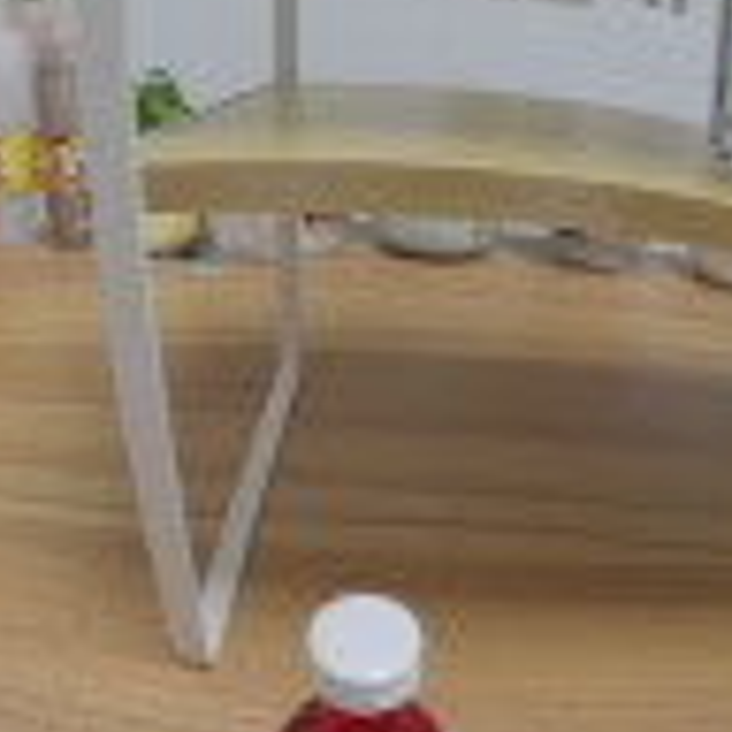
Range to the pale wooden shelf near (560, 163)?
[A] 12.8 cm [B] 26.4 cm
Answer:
[A] 12.8 cm
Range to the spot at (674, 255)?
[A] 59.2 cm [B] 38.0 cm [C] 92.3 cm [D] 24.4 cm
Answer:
[A] 59.2 cm
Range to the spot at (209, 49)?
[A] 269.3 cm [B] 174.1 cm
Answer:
[B] 174.1 cm
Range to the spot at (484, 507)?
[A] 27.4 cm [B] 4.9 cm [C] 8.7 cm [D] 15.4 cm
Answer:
[A] 27.4 cm
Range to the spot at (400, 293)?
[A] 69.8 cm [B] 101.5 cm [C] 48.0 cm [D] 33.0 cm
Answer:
[C] 48.0 cm
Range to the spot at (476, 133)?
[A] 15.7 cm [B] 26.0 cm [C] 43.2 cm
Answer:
[A] 15.7 cm
